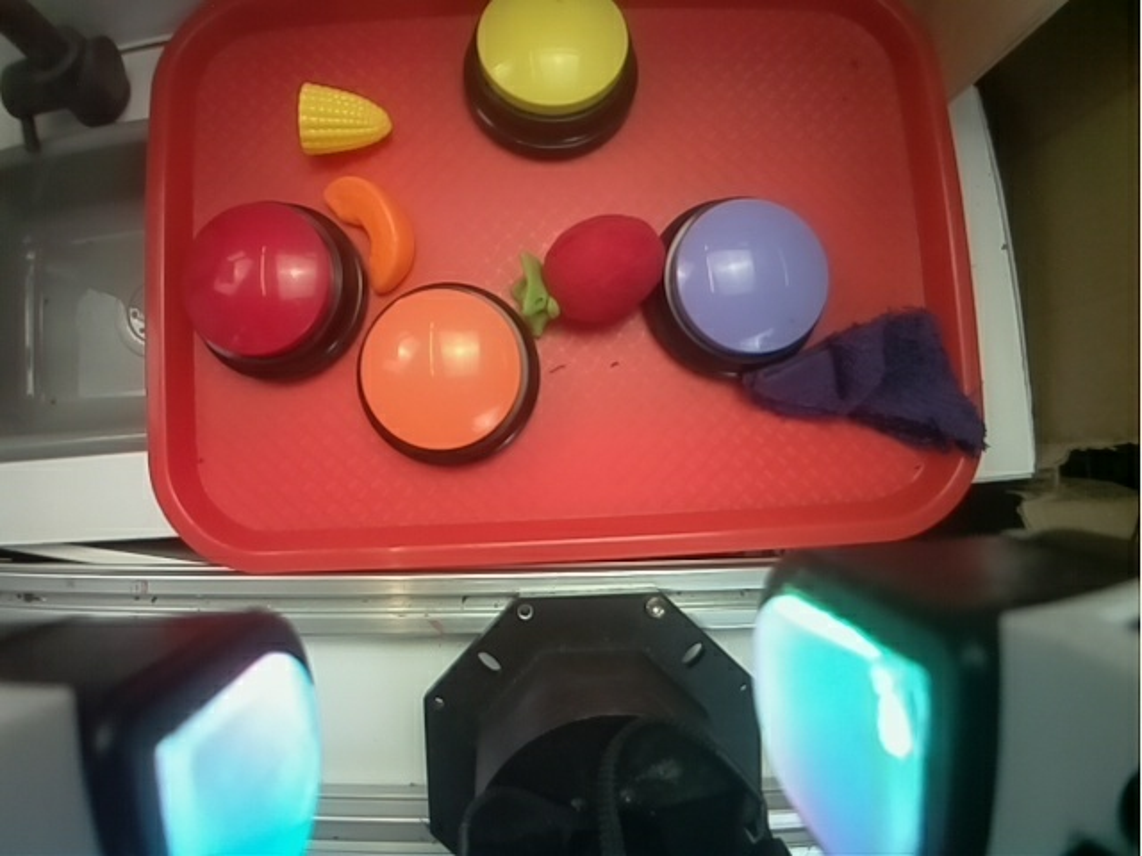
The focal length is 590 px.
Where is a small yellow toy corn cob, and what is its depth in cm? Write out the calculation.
Pixel: (343, 120)
Endpoints: (298, 119), (389, 119)
Apparent span = 389 - 298 = 91 px
Real span: about 4.3 cm
Distance = focal length * real span / apparent span = 590 * 4.3 / 91 = 27.9 cm
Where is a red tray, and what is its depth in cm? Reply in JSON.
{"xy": [587, 498], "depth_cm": 29.4}
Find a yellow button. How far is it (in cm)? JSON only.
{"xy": [554, 61], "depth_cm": 26.3}
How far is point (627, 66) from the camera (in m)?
0.275
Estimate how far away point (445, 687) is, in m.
0.270
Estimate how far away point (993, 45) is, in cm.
26.2
